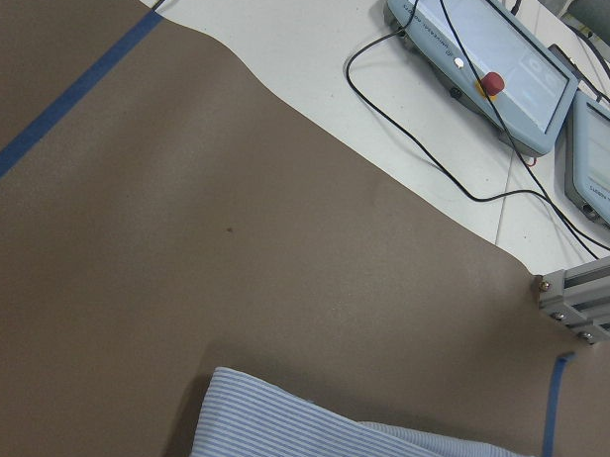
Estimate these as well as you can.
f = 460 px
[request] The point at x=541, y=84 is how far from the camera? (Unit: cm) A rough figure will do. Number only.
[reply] 68
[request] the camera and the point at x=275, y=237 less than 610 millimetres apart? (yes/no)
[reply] yes
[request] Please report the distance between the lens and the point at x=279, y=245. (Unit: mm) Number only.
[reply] 297
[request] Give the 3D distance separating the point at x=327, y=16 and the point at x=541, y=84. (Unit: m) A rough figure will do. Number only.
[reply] 0.34
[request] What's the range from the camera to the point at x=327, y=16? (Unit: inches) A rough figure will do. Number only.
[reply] 23
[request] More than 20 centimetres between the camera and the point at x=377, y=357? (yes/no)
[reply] yes
